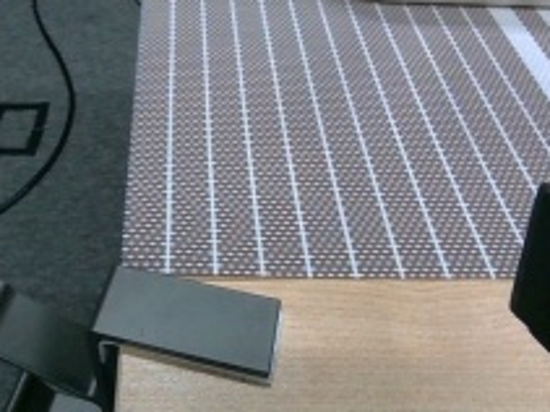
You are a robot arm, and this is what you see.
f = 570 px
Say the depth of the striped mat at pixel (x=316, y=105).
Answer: Approx. 20.4 centimeters
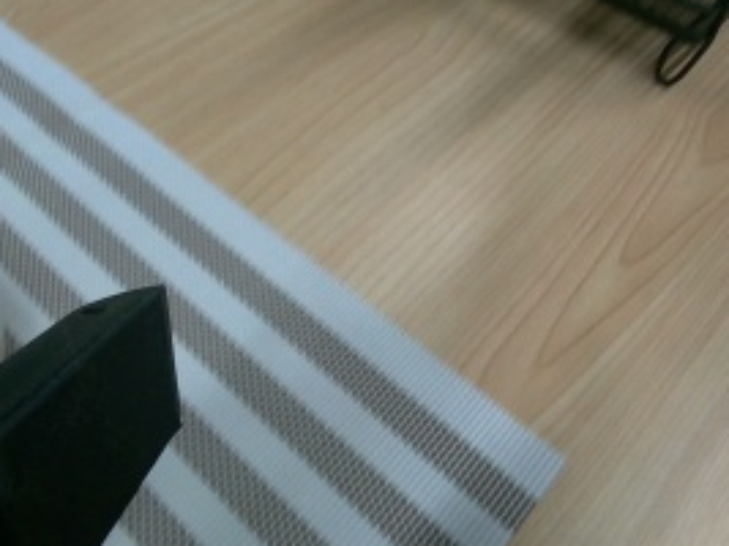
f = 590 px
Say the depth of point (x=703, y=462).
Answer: Approx. 15.9 centimeters
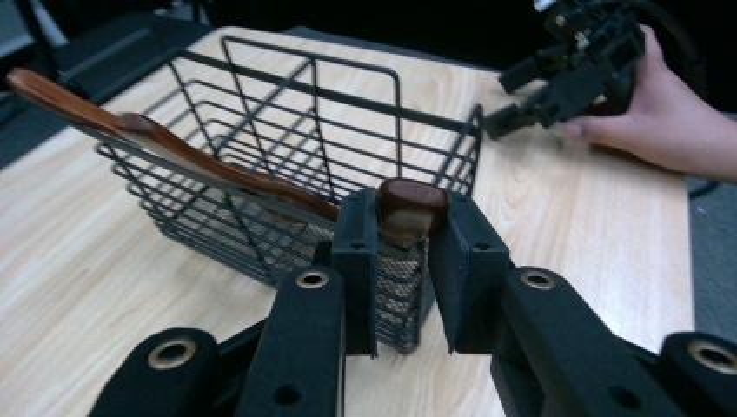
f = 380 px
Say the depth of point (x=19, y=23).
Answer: Approx. 137.5 centimeters
